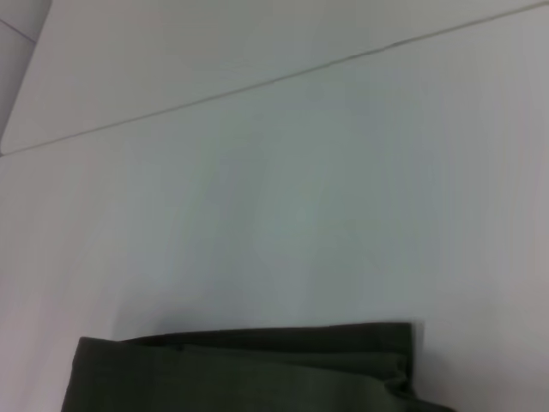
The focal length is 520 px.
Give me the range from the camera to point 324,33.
39.7 centimeters
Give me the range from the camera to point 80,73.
65.8 centimeters
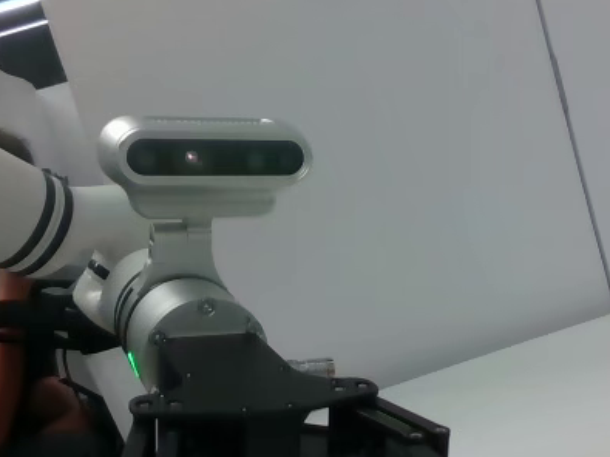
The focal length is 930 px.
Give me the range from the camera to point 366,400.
36.9 centimeters
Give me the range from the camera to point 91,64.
80.9 centimeters
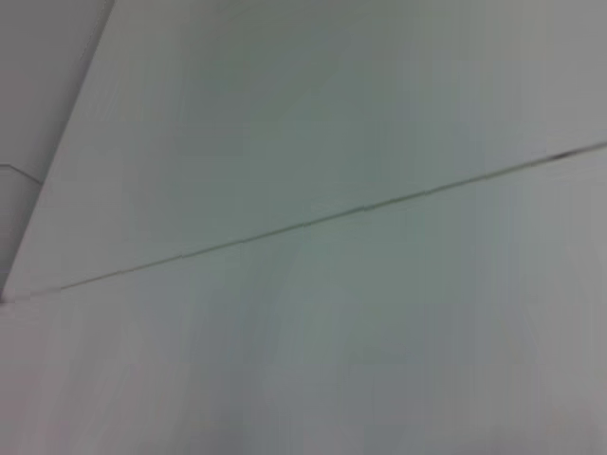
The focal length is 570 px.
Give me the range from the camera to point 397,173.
39.6 centimeters
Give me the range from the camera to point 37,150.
88.7 centimeters
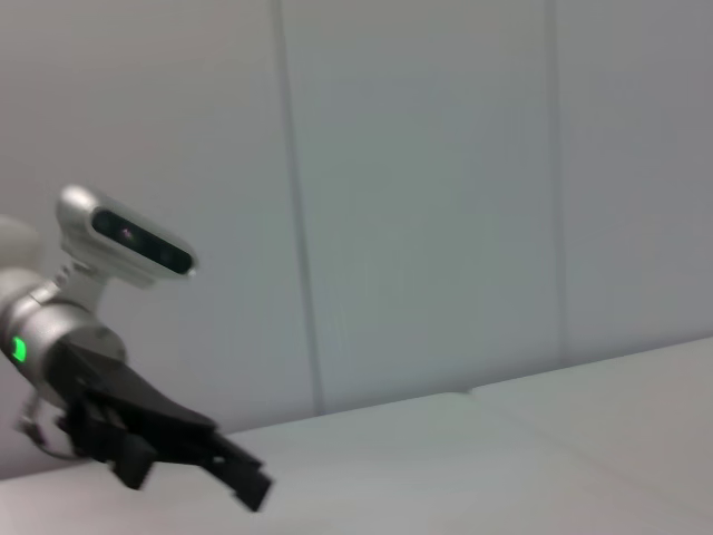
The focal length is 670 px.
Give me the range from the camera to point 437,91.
92.2 centimeters
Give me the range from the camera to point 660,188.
106.6 centimeters
